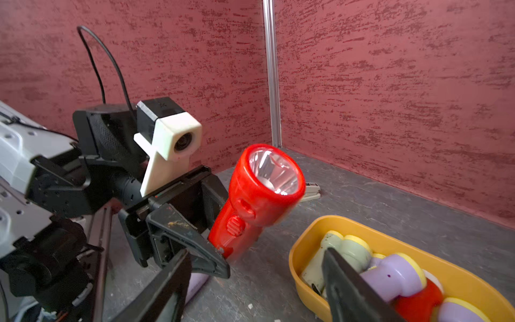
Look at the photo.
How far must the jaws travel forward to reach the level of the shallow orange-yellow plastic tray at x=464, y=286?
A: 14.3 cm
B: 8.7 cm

B

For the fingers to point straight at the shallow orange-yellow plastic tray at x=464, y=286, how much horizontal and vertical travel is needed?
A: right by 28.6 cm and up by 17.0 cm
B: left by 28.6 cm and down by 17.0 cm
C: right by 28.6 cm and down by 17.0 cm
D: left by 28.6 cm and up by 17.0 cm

C

